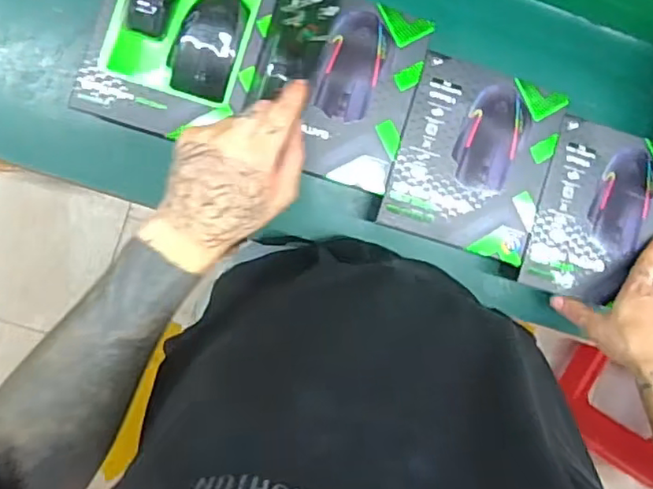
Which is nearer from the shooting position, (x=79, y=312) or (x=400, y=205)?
(x=79, y=312)

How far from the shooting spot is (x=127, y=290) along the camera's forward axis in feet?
1.313

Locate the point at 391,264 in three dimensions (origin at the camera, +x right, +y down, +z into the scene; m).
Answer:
(0.058, 0.014, 0.527)

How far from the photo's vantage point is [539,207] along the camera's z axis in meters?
0.611

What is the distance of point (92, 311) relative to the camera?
397 millimetres

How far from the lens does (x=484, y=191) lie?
598 millimetres

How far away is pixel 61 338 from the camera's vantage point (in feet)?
1.310

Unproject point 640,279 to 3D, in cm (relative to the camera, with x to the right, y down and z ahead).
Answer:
(31.4, 3.0, 59.6)

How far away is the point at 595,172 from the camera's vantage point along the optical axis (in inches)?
23.77

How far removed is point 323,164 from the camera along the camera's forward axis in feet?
1.905

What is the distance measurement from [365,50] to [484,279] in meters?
0.285

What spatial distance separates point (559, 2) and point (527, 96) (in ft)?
0.617

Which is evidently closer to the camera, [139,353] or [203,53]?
[139,353]

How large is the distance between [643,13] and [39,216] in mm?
1213

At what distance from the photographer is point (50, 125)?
614 millimetres

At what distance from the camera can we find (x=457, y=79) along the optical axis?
0.576 meters

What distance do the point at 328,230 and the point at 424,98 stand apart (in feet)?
0.591

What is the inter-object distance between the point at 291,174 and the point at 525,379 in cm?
20.7

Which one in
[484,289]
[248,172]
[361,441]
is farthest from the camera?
[484,289]

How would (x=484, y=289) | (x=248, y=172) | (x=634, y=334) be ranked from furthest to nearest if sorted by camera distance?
(x=484, y=289)
(x=634, y=334)
(x=248, y=172)

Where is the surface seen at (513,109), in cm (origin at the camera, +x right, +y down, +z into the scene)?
(19.0, -14.0, 58.4)

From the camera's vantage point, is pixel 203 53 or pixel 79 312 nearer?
pixel 79 312

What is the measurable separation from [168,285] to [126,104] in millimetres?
237
